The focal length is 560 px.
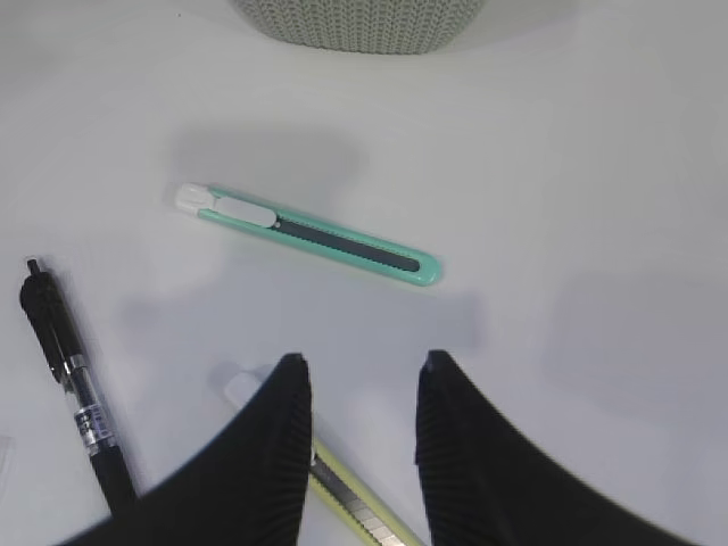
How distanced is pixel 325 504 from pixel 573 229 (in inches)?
6.68

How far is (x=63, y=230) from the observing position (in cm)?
27.0

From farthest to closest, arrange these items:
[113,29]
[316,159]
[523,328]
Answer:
1. [113,29]
2. [316,159]
3. [523,328]

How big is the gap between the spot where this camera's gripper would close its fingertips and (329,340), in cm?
13.6

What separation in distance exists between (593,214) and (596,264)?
0.025 metres

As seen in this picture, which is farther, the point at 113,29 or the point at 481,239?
the point at 113,29

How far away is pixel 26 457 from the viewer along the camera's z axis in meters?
0.240

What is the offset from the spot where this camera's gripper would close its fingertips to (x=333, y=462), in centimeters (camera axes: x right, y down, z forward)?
(-1.2, 6.3, 11.3)

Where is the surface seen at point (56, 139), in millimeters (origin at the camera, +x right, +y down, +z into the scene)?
(-156, -56, 284)

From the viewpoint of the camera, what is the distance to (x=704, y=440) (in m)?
0.244

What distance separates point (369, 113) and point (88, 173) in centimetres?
14.3

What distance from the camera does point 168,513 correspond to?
0.213ft

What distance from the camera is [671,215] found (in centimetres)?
27.4

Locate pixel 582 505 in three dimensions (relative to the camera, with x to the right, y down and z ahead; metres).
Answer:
(0.026, 0.030, 0.067)

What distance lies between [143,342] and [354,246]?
105mm

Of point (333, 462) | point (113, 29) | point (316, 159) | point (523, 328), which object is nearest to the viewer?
point (333, 462)

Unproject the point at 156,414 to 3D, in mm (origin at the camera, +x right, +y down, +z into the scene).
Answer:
(-92, 71, 245)

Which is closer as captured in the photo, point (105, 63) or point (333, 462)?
point (333, 462)

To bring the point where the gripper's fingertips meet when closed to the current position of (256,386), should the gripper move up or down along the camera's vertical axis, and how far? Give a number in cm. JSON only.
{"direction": "down", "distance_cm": 3.2}

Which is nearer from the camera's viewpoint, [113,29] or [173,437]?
[173,437]

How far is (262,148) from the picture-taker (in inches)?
11.14

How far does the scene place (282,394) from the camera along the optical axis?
0.315 ft

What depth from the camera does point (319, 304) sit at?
0.260 meters

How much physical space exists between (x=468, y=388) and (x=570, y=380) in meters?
0.172

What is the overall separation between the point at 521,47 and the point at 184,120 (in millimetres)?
182

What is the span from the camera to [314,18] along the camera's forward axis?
0.872 ft

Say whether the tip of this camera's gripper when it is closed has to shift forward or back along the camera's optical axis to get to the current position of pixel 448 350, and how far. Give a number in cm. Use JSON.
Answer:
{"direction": "forward", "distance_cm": 13.3}
